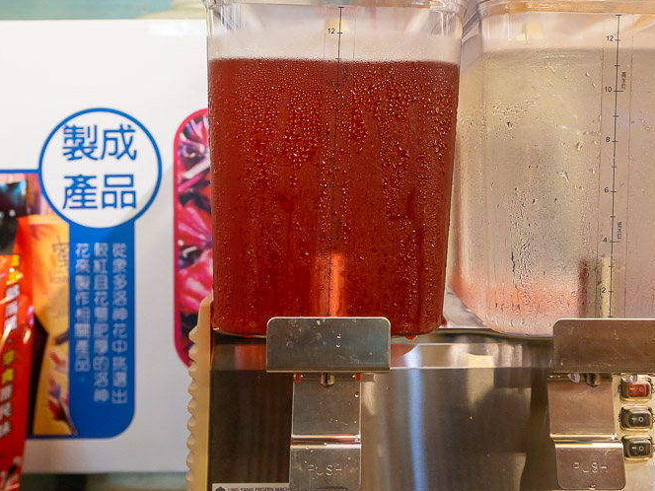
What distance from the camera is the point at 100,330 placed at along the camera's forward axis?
1229mm

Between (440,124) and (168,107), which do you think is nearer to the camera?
(440,124)

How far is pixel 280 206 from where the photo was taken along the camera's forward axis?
642mm

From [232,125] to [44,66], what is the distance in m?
0.83

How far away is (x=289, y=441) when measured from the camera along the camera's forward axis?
713mm

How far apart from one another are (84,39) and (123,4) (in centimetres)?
14

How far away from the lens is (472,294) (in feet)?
2.50

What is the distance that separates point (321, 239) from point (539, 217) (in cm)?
25

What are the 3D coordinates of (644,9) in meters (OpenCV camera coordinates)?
(0.35, -0.26, 0.71)

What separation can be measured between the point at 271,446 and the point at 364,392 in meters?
0.13

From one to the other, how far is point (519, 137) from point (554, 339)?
222 millimetres

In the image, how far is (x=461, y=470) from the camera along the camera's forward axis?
0.73 m

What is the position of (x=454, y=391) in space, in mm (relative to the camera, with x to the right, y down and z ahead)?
(149, 175, 731)

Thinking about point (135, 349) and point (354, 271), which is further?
point (135, 349)

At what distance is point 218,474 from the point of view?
71cm

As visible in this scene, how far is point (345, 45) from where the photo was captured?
2.12ft

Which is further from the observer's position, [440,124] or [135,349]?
[135,349]

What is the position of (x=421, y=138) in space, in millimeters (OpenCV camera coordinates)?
(98, -112, 653)

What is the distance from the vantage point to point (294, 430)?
0.63m

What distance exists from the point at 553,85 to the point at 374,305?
31 cm

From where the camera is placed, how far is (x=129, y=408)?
1230mm
